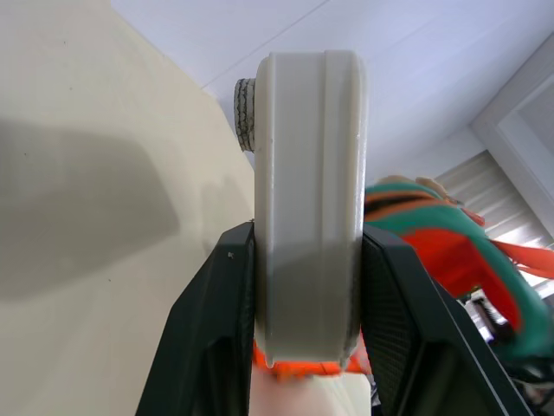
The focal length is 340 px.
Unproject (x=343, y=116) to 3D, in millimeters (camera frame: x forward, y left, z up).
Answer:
(82, -16, 22)

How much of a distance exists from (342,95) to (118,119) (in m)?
0.297

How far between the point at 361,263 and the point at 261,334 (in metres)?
0.031

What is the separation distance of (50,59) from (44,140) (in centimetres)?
9.5

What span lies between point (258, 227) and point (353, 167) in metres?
0.027

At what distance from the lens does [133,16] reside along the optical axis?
48.7 cm

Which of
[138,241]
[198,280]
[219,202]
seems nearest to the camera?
[198,280]

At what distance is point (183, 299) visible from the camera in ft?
0.221

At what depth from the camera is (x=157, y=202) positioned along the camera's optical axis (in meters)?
0.311

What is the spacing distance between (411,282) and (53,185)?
0.224 m

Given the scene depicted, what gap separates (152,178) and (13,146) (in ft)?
0.430

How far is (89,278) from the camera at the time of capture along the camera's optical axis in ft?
0.655

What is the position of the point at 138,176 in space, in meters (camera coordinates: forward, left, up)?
(0.306, 0.124, 0.030)

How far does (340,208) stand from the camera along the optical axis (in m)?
0.081

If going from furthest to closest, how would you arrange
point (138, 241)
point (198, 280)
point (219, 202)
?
1. point (219, 202)
2. point (138, 241)
3. point (198, 280)

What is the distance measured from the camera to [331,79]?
0.273 ft

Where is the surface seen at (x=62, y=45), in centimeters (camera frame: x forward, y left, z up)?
(29.9, 19.0, 14.5)

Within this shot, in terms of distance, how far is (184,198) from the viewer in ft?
1.196

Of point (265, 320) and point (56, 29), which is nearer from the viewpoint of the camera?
point (265, 320)

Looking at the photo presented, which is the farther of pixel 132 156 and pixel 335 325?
pixel 132 156

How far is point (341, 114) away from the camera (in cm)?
8.2

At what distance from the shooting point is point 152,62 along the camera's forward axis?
1.616 feet

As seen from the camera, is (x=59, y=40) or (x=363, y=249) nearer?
(x=363, y=249)
